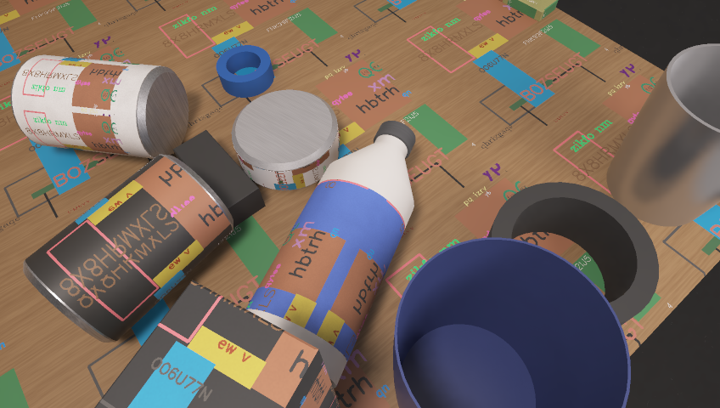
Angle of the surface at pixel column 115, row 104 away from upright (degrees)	54 degrees
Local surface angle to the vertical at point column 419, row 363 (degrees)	90 degrees
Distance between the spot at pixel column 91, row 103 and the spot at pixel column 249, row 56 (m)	0.15 metres
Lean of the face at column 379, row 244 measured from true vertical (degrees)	38 degrees
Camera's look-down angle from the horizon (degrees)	58 degrees
